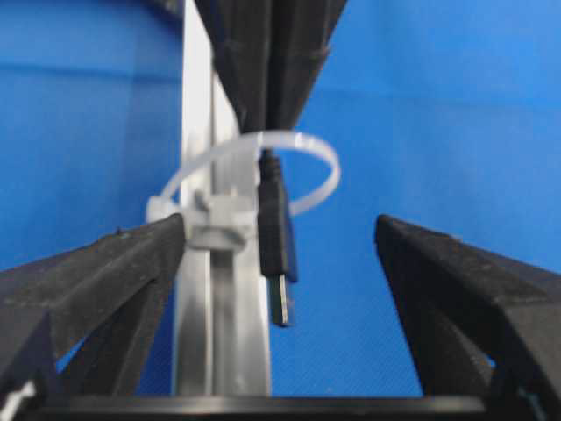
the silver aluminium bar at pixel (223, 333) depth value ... 18 cm
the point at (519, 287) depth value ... 9 cm
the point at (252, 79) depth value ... 15 cm
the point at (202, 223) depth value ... 18 cm
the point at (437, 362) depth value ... 12 cm
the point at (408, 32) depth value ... 30 cm
